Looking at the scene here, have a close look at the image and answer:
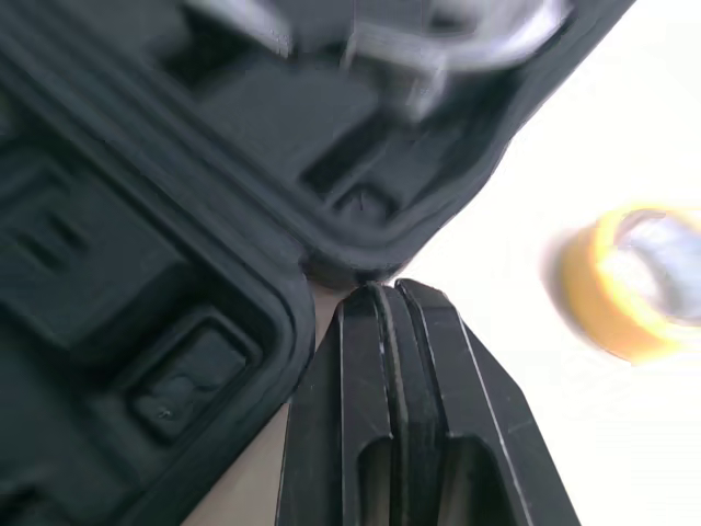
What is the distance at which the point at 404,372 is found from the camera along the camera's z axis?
63mm

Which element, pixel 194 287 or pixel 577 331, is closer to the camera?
pixel 194 287

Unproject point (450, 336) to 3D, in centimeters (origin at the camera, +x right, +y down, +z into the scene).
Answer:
(1.6, 1.2, 6.9)

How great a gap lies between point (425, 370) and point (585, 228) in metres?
0.123

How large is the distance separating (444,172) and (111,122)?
94 millimetres

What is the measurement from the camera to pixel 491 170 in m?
0.121

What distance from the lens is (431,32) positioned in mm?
144

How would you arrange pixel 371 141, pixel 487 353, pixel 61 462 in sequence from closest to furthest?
pixel 487 353
pixel 61 462
pixel 371 141

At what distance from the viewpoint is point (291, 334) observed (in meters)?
0.092

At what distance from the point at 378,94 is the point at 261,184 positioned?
50 millimetres

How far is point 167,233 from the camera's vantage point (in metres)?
0.102

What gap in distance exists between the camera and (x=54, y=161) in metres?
0.107

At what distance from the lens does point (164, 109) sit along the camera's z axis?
113 millimetres

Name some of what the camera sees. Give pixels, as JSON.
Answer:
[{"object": "tape roll", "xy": [630, 278]}]

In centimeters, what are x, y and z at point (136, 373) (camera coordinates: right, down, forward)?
(-4.9, 2.6, 9.7)

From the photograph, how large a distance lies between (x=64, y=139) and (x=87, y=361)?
56 millimetres

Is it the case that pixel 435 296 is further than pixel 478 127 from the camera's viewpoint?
No

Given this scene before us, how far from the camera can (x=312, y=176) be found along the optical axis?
0.374 ft
